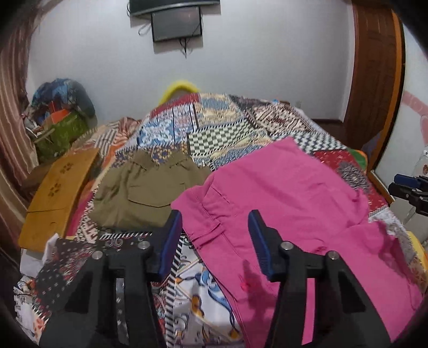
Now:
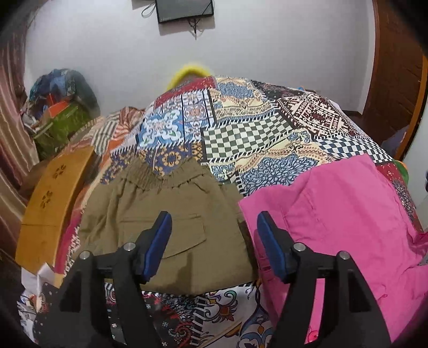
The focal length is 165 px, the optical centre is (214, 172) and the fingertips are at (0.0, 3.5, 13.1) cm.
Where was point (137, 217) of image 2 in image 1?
[141, 184]
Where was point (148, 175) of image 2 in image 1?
[149, 161]
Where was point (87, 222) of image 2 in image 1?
[101, 193]
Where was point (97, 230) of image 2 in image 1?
[110, 195]
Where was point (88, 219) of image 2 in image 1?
[103, 190]
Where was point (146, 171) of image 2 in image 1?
[148, 158]
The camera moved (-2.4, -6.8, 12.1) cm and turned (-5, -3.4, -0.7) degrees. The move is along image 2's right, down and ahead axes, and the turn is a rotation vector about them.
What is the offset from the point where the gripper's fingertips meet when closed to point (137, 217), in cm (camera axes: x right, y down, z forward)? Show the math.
In image 1: (141, 184)
Lens distortion: too large to triangulate
Estimated depth ≈ 20.7 cm
Right of the camera ≈ -10.9 cm
Down from the camera ≈ 6.3 cm
Offset = (right, down, depth) - fingertips = (-10.9, 6.3, 20.7) - (0.0, 3.5, 13.1) = (-10.9, 2.8, 7.6) cm
Between the fingers? no
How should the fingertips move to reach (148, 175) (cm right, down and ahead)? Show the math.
In image 1: (149, 161)
Lens distortion: small
Corrected for the turn = (149, 161) rotated by (5, 3.4, 0.7) degrees = (160, 146)
Disparity in y = 146 - 175 = -29 px
Pixels from centre = 146 - 172 = -26 px
Depth = (focal length * move down - pixels from centre * move ahead) / disparity = (165 * (-6.8) - (-26) * 12.1) / (-29) = (-1122 - (-314.6)) / (-29) = -807.4 / (-29) = 27.8 cm
Right of the camera ≈ -11.8 cm
Down from the camera ≈ 0.5 cm
Offset = (right, down, depth) - fingertips = (-11.8, 0.5, 27.8) - (0.0, 3.5, 13.1) = (-11.8, -3.0, 14.7) cm
Between the fingers? no
